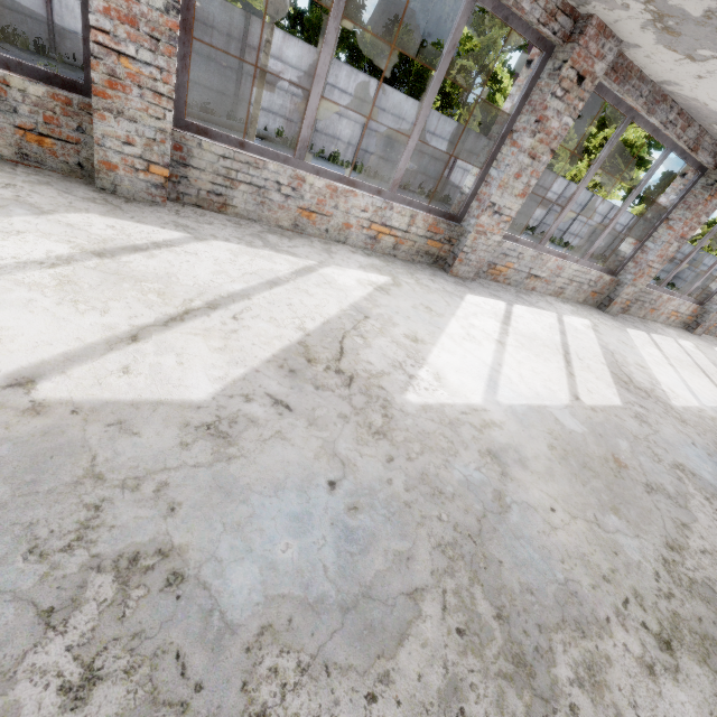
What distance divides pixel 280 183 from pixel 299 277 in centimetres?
134

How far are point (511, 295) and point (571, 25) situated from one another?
3.39m

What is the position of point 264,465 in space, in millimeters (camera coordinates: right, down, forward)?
(-475, 544, 1822)

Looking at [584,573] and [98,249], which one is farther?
[98,249]

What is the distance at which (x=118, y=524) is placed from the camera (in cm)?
139

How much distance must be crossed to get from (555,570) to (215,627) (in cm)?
176

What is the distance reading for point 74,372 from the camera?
1830mm

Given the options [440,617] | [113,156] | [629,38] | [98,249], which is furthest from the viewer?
[629,38]

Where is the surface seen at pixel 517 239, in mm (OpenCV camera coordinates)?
(2665, -2006, 6027)

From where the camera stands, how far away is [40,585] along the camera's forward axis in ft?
3.85

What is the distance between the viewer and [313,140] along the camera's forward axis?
17.1 metres

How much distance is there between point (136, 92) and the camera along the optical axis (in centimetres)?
310

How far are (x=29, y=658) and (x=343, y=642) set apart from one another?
38.5 inches

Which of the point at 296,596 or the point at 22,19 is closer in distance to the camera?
the point at 296,596

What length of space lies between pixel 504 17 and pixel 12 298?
5.24m

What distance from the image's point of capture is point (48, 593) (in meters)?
1.17

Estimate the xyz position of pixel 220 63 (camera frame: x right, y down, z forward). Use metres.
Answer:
(-5.49, -11.72, 14.23)

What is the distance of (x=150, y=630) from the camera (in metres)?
1.19

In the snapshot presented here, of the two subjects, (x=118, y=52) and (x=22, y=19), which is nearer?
(x=118, y=52)

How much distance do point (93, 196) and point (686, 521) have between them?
5792 mm

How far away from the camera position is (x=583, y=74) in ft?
14.0

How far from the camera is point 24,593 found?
1.15 m

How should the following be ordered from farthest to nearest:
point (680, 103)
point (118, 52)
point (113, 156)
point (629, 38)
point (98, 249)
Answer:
point (680, 103)
point (629, 38)
point (113, 156)
point (118, 52)
point (98, 249)
